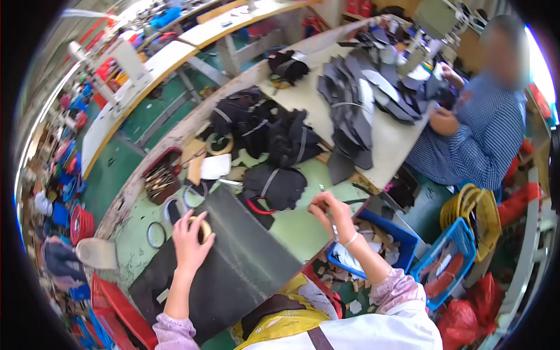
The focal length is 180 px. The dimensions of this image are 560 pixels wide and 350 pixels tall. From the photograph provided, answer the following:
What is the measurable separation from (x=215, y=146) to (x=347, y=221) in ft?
1.362

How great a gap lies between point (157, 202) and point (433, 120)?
1.016 m

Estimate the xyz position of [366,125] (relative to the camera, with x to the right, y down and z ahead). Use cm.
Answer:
(20.2, -11.6, 43.2)

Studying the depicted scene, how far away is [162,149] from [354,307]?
1.399 meters

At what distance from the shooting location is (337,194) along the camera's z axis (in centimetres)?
46.3

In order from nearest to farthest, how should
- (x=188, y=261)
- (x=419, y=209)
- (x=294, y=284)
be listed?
(x=188, y=261) → (x=294, y=284) → (x=419, y=209)

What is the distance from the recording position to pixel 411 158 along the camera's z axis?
699mm

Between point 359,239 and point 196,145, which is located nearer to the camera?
point 359,239

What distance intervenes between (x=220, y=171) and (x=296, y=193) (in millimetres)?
217

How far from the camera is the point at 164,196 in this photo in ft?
1.475

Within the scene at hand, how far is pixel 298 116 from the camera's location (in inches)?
16.00

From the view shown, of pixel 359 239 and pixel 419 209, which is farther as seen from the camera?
pixel 419 209

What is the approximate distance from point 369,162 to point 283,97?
0.334 m

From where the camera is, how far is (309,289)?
499mm

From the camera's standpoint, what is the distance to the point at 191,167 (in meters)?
0.483

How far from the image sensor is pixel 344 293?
94.9 centimetres

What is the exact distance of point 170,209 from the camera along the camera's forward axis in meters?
0.457

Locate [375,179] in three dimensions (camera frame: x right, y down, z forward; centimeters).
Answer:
(22.9, 2.6, 44.3)

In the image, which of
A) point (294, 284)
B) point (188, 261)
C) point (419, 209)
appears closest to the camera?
point (188, 261)

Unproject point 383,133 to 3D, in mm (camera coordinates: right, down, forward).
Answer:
(292, -114, 496)

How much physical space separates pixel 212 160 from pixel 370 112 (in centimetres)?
47.0

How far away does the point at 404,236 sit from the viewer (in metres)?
0.701

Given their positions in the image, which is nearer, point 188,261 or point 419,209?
point 188,261
